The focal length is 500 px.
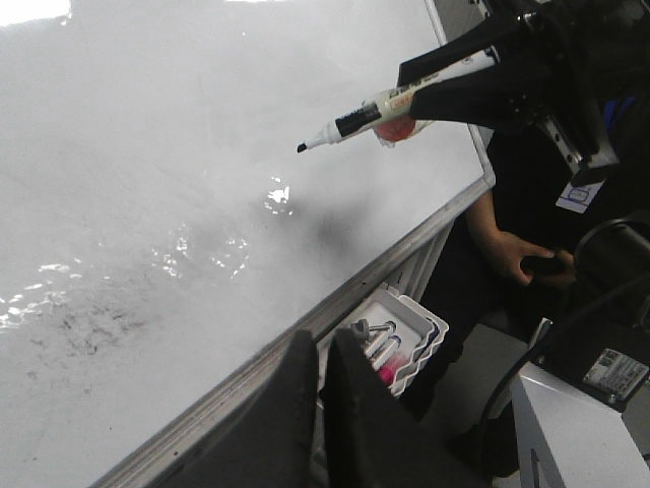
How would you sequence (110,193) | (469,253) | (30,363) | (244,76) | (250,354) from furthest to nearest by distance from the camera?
(469,253), (244,76), (250,354), (110,193), (30,363)

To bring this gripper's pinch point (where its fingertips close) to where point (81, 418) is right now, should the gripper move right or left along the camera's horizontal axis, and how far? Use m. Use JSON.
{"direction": "left", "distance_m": 0.113}

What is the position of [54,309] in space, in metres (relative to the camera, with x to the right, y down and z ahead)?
(-0.127, 0.040, 0.236)

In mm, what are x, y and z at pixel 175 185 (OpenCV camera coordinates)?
(-89, -22, 295)

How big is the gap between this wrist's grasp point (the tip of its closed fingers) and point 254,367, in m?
0.207

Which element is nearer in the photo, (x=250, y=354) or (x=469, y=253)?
(x=250, y=354)

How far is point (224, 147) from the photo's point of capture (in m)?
0.328

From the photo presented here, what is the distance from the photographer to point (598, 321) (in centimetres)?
46.7

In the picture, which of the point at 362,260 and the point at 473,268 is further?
the point at 473,268

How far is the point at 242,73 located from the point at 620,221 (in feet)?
1.225

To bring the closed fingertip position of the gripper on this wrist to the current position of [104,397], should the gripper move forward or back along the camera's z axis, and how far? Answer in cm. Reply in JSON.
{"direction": "forward", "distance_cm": 12.8}

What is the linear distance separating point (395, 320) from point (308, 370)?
549mm

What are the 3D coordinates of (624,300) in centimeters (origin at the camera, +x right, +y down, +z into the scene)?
(26.5, 6.8, 44.9)

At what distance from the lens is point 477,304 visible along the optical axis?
1.024 meters

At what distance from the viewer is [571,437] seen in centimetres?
47.6

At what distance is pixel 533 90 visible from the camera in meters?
0.287

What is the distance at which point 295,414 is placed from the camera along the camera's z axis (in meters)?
0.077

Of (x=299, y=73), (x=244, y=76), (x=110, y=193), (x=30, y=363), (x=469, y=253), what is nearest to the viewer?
(x=30, y=363)

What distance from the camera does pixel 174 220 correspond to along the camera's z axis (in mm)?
291

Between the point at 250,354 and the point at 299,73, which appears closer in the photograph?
the point at 250,354

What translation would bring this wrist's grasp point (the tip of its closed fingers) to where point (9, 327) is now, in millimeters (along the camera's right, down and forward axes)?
(-138, 13, 105)

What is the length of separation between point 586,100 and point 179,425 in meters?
0.281

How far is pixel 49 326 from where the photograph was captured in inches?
9.17

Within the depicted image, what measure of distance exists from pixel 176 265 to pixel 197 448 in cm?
10.1

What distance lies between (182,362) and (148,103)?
0.148 m

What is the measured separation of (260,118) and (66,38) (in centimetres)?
13.2

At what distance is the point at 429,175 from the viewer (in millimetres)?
534
